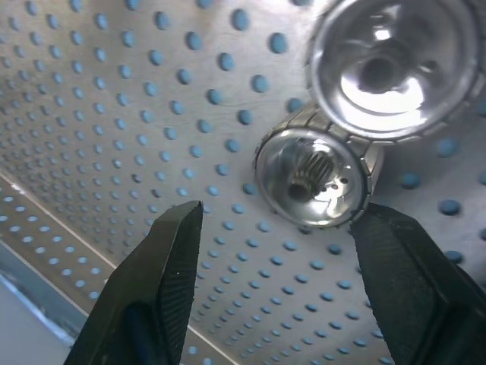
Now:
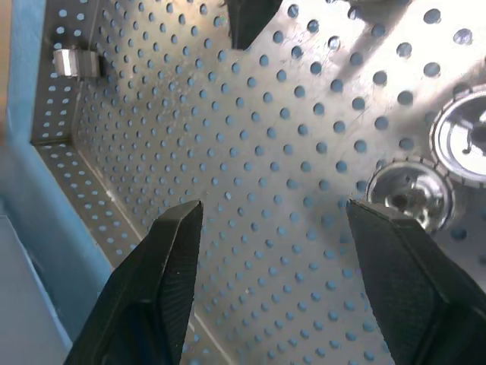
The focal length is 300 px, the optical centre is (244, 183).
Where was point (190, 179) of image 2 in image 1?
[73, 151]
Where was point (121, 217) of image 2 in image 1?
[37, 209]
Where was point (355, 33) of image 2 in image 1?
out of view
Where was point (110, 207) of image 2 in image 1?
[21, 201]
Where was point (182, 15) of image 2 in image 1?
out of view
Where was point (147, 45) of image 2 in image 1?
out of view
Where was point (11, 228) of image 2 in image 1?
out of view
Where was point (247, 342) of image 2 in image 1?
[198, 311]
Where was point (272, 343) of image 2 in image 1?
[220, 309]
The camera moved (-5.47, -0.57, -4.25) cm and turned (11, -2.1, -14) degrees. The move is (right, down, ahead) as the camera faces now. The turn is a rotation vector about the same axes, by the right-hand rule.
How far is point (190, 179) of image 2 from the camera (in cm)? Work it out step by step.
Match in image 1: (73, 151)
Lens distortion: small
Corrected for the turn = (73, 151) rotated by (-11, 2.1, 14) degrees = (95, 170)
Shift in x = 95 - 190 = -95 px
Pixels from centre = 95 - 244 = -149 px
Depth = (focal length * move right - pixels from centre * move ahead) / shift = (300 * (-5.47) - (-149) * (-4.25)) / (-95) = (-1641 - 633.25) / (-95) = -2274.25 / (-95) = 23.9 cm
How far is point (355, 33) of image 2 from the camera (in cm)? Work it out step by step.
Match in image 1: out of view, so can't triangulate
Depth: about 14.2 cm
